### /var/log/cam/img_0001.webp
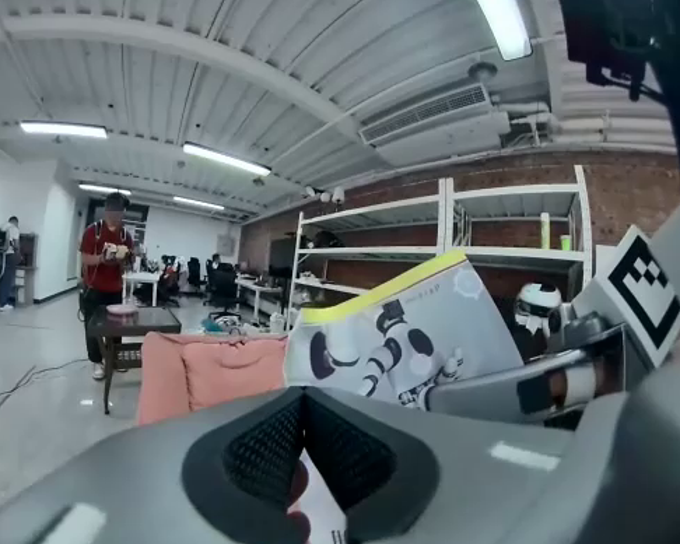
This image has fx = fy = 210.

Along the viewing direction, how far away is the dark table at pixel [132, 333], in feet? 2.9
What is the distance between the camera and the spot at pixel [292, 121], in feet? 7.3
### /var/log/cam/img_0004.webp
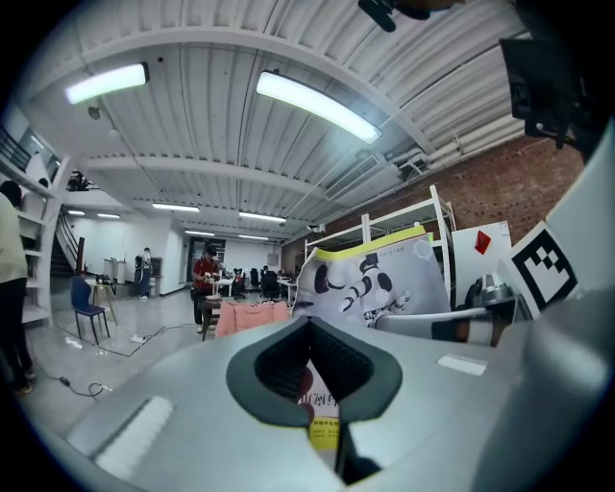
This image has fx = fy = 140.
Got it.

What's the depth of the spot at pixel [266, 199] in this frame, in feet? 11.5
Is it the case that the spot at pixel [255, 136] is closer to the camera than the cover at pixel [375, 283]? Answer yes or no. No
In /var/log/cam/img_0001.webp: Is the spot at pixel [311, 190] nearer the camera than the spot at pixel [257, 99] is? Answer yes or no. No
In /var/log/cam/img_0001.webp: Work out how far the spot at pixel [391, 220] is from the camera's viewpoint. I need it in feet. 8.1
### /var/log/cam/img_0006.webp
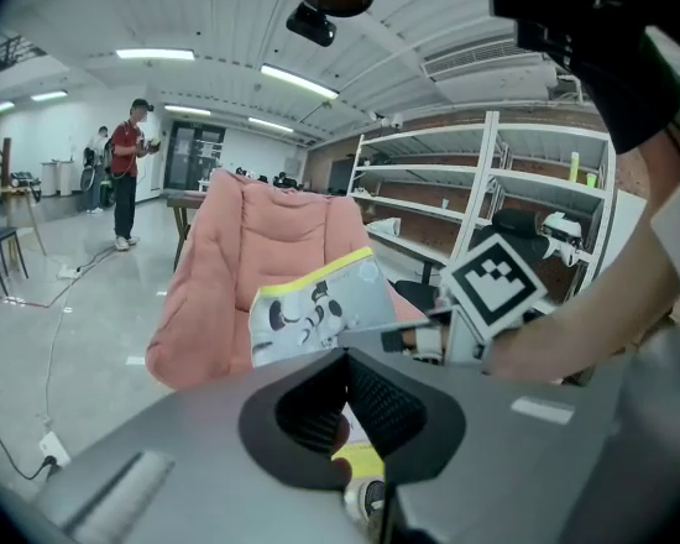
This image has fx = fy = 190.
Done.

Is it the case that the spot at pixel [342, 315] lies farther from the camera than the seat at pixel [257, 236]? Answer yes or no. No
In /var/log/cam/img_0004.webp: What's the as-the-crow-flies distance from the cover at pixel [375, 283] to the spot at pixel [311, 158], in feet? 8.0
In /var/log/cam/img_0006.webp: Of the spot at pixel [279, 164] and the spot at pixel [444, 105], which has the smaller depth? spot at pixel [444, 105]
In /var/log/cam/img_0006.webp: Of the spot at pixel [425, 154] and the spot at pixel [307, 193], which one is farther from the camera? spot at pixel [425, 154]
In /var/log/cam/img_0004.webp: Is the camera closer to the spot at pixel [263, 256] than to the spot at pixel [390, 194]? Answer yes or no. No
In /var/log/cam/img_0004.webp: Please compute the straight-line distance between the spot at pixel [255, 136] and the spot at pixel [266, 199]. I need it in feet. 6.2
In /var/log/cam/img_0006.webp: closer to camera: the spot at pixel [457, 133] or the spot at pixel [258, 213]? spot at pixel [258, 213]
